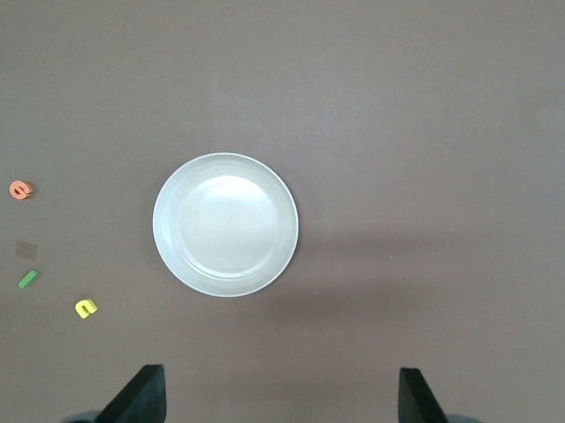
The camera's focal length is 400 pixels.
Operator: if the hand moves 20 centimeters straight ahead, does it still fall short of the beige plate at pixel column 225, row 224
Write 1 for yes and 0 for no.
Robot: 1
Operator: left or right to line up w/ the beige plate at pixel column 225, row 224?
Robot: Left
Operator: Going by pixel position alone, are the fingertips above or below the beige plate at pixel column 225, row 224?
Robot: Below
